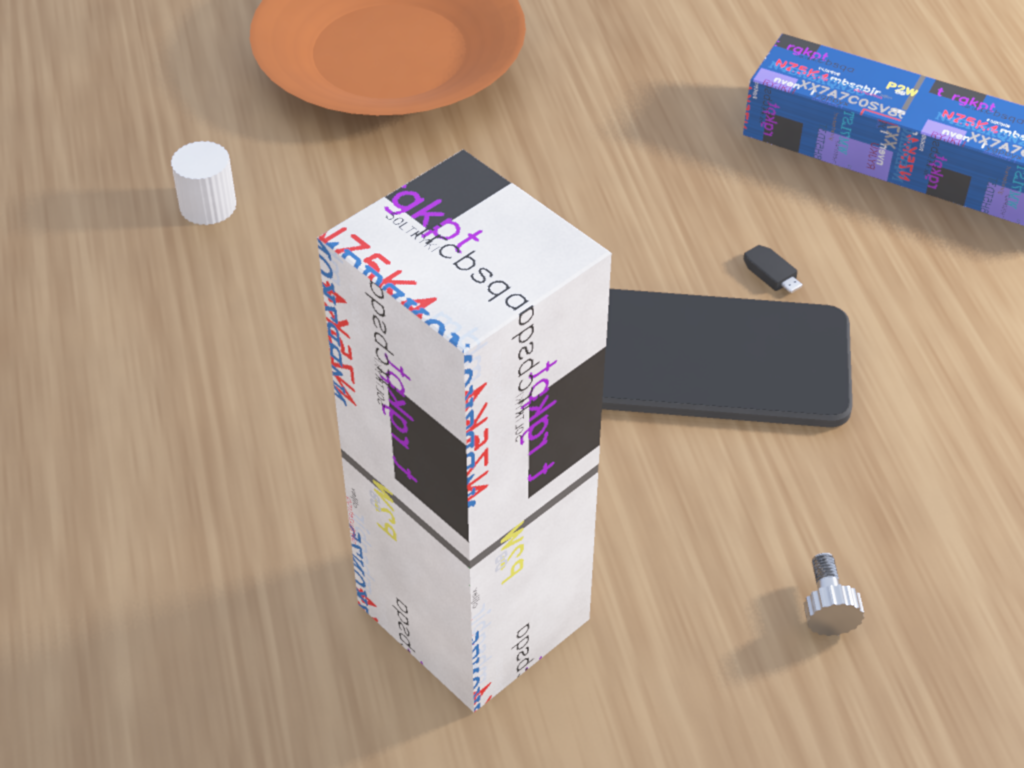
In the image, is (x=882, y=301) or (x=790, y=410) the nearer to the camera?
(x=790, y=410)

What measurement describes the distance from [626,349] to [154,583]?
0.815ft

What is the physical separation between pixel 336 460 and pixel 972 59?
0.46 m

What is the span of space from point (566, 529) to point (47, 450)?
0.887 feet

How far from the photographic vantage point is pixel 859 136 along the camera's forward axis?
0.92 m

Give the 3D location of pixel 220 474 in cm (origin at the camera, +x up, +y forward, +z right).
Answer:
(-4.1, 79.4, -13.3)

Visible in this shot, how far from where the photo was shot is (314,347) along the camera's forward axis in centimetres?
84.7

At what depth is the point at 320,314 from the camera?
862mm

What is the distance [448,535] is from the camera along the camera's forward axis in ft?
2.08

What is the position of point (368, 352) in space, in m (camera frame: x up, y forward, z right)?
(0.011, 0.602, -0.050)

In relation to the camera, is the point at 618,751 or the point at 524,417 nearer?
the point at 524,417

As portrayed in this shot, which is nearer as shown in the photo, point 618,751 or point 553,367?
point 553,367

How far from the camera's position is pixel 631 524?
775mm

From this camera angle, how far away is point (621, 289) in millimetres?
863

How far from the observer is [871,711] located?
711 mm

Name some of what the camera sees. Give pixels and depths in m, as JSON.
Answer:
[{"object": "plug", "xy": [772, 268], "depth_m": 0.875}, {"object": "box", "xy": [468, 418], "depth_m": 0.574}]

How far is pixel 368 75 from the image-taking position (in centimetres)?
98.3

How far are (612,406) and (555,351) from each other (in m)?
0.23
